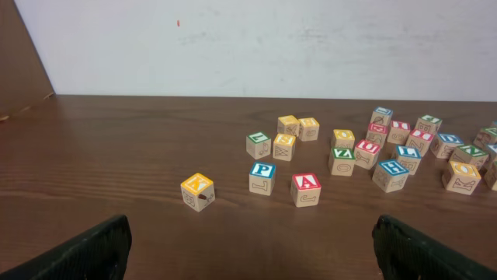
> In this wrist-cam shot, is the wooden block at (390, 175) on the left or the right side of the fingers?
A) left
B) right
B)
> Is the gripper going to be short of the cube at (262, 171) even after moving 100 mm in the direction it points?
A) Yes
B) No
A)
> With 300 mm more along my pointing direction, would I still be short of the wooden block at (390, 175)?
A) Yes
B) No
B)
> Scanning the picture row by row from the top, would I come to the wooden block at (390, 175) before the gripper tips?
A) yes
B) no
A)
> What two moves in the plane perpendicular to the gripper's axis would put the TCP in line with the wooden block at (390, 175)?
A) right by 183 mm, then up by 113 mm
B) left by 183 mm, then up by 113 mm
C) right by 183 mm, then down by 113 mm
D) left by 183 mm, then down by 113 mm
C)
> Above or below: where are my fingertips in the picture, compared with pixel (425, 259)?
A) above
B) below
A)
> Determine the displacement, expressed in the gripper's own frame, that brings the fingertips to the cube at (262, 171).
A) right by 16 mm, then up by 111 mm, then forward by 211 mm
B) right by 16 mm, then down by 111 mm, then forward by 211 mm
B)
